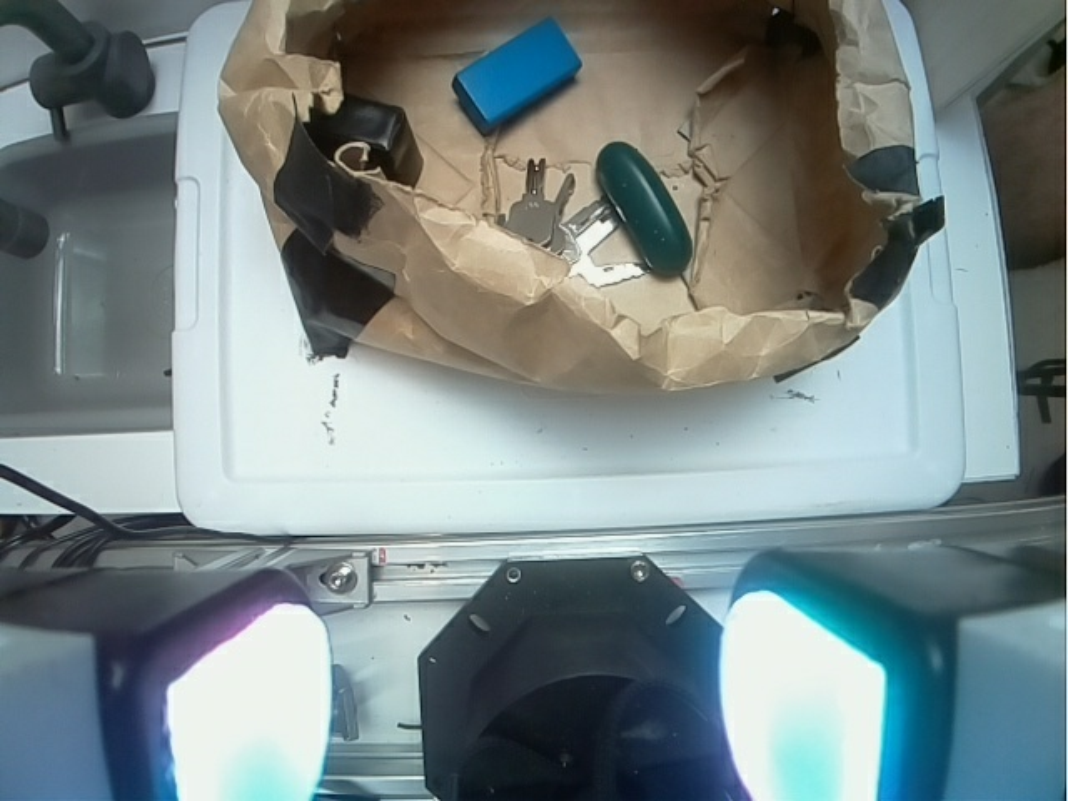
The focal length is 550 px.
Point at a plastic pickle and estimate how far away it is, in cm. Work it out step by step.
Position in the image: (646, 204)
Endpoints: (607, 144), (682, 272)
Size in pixels = √((682 - 607)² + (272 - 144)²) = 148 px
Real size ≈ 7.4 cm
Depth = focal length · real size / size in pixels = 550 · 7.4 / 148 = 27.5 cm
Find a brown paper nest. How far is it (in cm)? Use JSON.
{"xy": [503, 319], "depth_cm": 18.1}
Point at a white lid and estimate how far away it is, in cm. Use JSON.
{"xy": [584, 453], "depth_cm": 28.0}
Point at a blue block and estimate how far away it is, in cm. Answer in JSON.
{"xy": [514, 75], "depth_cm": 27.0}
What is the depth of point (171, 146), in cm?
31.4
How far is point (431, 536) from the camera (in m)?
0.28
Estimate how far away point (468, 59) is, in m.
0.29
